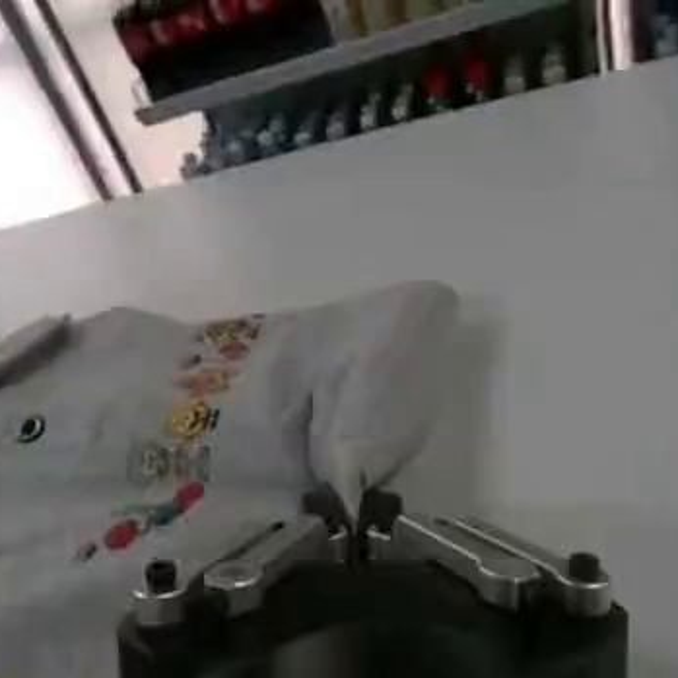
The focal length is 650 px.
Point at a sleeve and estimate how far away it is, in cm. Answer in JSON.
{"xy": [387, 329], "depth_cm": 26.2}
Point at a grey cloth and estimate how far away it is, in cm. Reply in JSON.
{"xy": [136, 432], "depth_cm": 28.5}
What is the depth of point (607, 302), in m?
0.27
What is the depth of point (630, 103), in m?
0.42
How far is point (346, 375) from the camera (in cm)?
25.1
